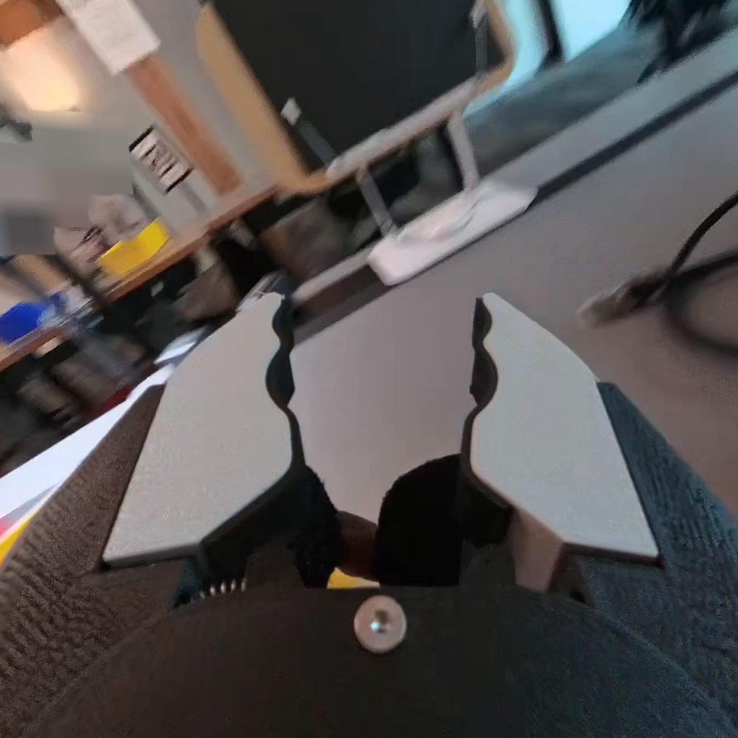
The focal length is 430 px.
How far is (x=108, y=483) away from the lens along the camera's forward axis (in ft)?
0.24

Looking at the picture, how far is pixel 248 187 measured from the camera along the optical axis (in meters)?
1.96

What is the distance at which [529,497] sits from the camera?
6.9 cm

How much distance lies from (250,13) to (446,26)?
0.745 ft

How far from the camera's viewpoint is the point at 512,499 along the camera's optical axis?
0.225 feet

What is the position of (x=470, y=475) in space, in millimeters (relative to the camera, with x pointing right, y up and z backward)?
(17, -17, -72)

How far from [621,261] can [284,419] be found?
0.40 meters

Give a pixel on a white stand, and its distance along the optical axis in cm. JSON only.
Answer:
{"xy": [454, 221], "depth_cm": 59.9}

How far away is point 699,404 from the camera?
25.2 cm

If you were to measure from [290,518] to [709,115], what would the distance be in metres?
0.70

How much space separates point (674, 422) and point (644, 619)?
0.808 ft

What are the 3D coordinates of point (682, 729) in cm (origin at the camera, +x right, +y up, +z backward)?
(3.1, -3.5, -4.4)

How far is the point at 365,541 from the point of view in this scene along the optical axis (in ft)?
0.73

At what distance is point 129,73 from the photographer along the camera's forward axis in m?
2.15

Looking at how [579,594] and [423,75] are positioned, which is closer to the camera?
[579,594]

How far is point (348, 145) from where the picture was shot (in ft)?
1.65

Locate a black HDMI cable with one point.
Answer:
(736, 260)

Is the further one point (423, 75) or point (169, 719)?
point (423, 75)
